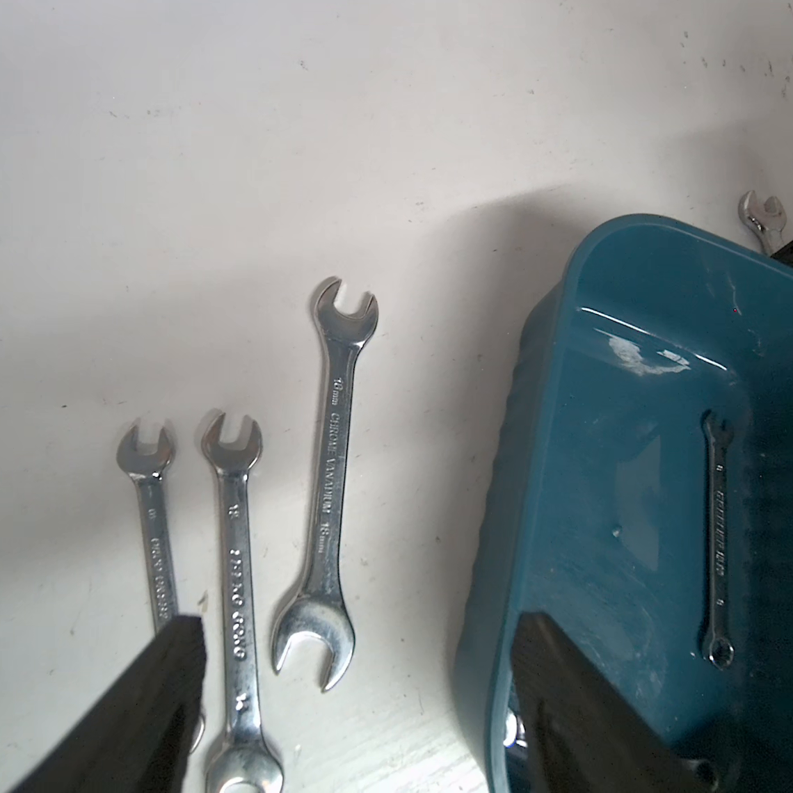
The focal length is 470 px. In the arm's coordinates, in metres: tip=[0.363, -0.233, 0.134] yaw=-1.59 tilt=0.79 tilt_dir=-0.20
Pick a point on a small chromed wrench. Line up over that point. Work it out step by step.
Small chromed wrench: pixel (316, 617)
Going straight down, the gripper lands at: (314, 575)
Gap right in the image ≈ 0.001 m
Gap up in the image ≈ -0.016 m
Image right, in the arm's axes = (cos(yaw), sin(yaw)) = (cos(-1.59), sin(-1.59)) = (-0.019, -1.000)
Image up, in the arm's axes = (-sin(yaw), cos(yaw)) = (1.000, -0.019)
Move = gap right · image right + gap up · image up = 0.001 · (-0.019, -1.000) + (-0.016) · (1.000, -0.019) = (-0.016, -0.001) m
Target = tip + move = (0.363, -0.233) + (-0.016, -0.001) = (0.347, -0.234) m
Distance to move = √((-0.016)² + (-0.001)²) = 0.016 m
Lined up before the move (within 0.02 m)? 0.016 < 0.02, so yes
